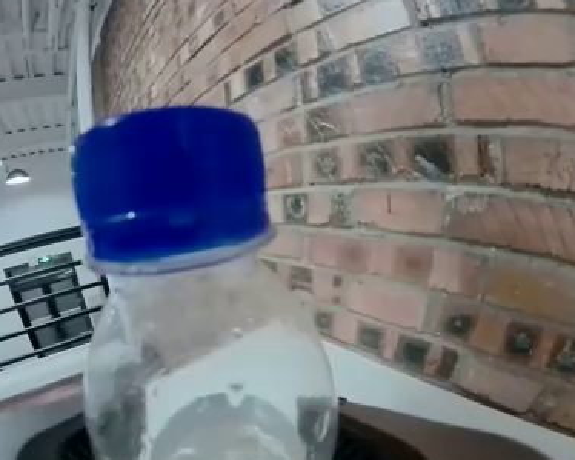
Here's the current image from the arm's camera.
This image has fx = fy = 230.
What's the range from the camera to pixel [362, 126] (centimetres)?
It's 30.3 cm away.
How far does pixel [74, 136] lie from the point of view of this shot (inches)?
Its depth is about 114.2 in.
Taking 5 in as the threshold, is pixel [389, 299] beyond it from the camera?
Yes.
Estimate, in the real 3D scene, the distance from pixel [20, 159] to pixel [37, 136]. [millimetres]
Looks like 1225 mm.
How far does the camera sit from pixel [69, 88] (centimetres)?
Roughly 169.5 cm.
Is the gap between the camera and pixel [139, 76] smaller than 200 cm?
Yes.
